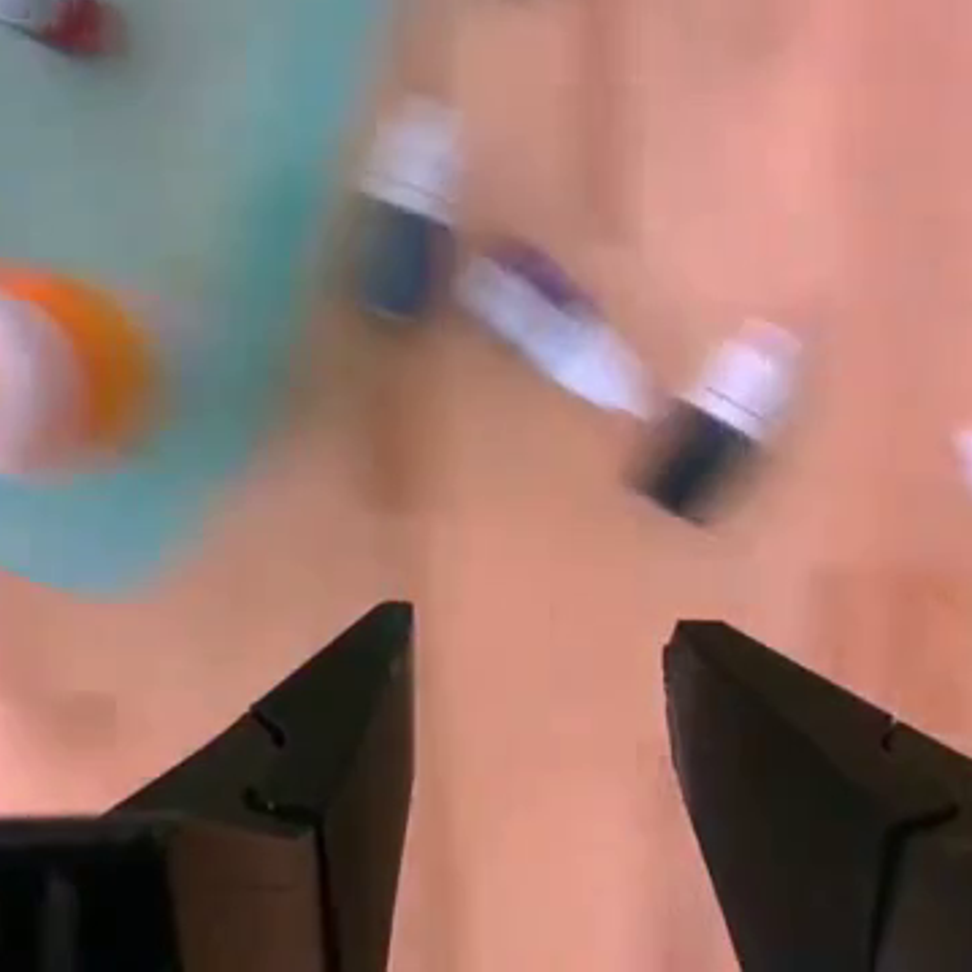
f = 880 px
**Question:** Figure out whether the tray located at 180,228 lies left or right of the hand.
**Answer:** left

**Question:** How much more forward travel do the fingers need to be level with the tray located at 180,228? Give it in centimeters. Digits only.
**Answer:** 12.5

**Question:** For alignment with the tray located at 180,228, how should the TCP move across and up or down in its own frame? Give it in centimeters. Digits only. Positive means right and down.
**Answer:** -8.1, -4.3

